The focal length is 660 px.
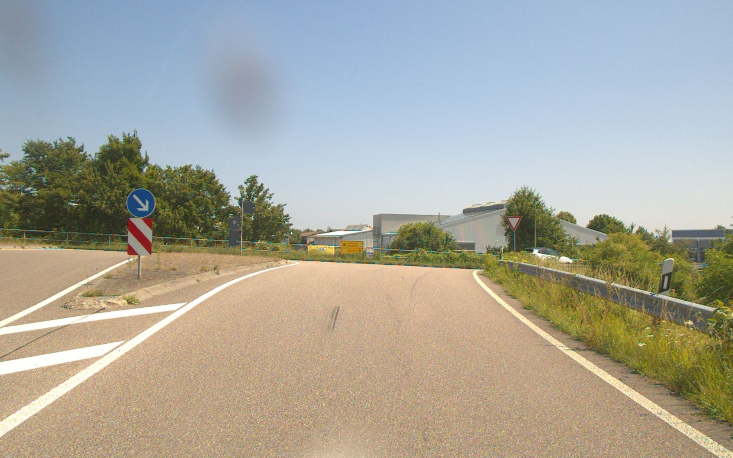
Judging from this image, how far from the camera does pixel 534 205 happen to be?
190 feet

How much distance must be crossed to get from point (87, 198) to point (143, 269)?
127 feet

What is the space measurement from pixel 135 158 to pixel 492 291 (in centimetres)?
4498

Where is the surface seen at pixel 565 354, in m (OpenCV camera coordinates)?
(2.50, 1.51, 8.36)

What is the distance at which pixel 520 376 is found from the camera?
6946mm

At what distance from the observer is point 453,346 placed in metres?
8.56

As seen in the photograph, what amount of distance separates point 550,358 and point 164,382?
14.7 feet

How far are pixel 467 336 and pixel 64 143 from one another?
53511mm

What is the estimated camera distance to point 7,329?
8.80 m

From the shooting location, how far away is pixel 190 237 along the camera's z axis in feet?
175

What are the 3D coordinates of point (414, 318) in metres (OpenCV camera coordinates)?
(0.78, 1.40, 10.79)

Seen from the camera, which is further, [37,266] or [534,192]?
[534,192]

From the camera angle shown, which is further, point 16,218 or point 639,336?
point 16,218

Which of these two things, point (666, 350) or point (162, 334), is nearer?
point (666, 350)

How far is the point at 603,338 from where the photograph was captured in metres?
9.07

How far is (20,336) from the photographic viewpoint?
826 centimetres

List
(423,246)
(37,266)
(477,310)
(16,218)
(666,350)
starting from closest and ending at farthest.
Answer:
(666,350), (477,310), (37,266), (16,218), (423,246)

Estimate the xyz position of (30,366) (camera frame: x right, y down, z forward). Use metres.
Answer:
(-3.43, 1.34, 6.75)

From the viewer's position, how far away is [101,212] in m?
52.5

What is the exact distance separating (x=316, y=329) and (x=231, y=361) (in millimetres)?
2296

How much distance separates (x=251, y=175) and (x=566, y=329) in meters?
47.2

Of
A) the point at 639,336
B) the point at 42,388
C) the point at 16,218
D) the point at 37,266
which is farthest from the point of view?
the point at 16,218

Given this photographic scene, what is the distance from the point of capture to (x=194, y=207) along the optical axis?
5339 cm
